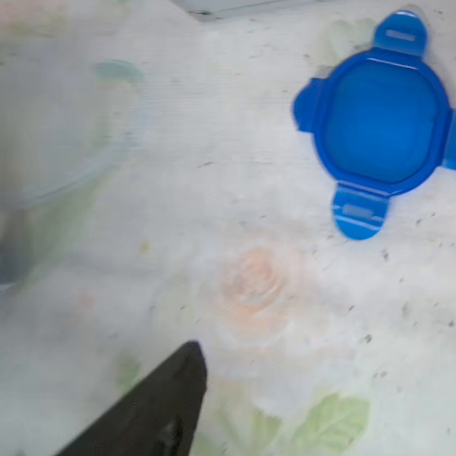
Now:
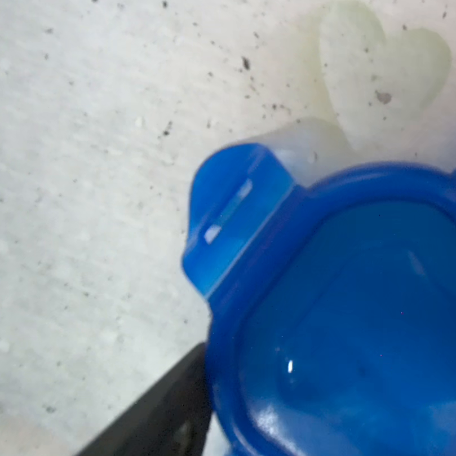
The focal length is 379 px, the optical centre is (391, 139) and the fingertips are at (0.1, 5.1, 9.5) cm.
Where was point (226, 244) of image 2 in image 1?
[309, 112]
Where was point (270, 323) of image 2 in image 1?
[331, 126]
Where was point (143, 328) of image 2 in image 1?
[291, 168]
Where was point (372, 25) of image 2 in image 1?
[345, 25]
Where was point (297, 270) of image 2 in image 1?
[339, 102]
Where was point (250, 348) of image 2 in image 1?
[327, 137]
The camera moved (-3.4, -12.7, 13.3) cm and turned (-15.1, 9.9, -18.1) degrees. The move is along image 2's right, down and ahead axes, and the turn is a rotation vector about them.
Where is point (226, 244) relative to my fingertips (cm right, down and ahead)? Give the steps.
Same point in image 1: (309, 112)
Lens distortion: small
Corrected for the turn = (309, 112) rotated by (15.1, -9.9, 18.1) degrees = (261, -35)
Shift in y = -35 - 244 = -279 px
Pixels from centre = -35 - 139 = -174 px
Depth = (focal length * move down - pixels from centre * move ahead) / shift = (379 * (-12.7) - (-174) * 13.3) / (-279) = (-4813.3 - (-2314.2)) / (-279) = -2499.1 / (-279) = 9.0 cm
Right of the camera ≈ -3.9 cm
Down from the camera ≈ 2.3 cm
Offset = (right, down, depth) - fingertips = (-3.9, 2.3, 9.0) - (0.1, 5.1, 9.5) = (-4.0, -2.8, -0.5) cm
Between the fingers? no
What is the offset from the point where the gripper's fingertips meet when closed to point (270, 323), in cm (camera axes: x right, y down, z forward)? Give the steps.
Same point in image 1: (331, 126)
Lens distortion: small
Corrected for the turn = (331, 126) rotated by (15.1, -9.9, 18.1) degrees = (281, -10)
Shift in y = -10 - 323 = -333 px
Pixels from centre = -10 - 139 = -149 px
Depth = (focal length * move down - pixels from centre * move ahead) / shift = (379 * (-12.7) - (-149) * 13.3) / (-333) = (-4813.3 - (-1981.7)) / (-333) = -2831.6 / (-333) = 8.5 cm
Right of the camera ≈ -2.7 cm
Down from the camera ≈ 3.8 cm
Offset = (right, down, depth) - fingertips = (-2.7, 3.8, 8.5) - (0.1, 5.1, 9.5) = (-2.8, -1.3, -1.0) cm
Between the fingers? maybe
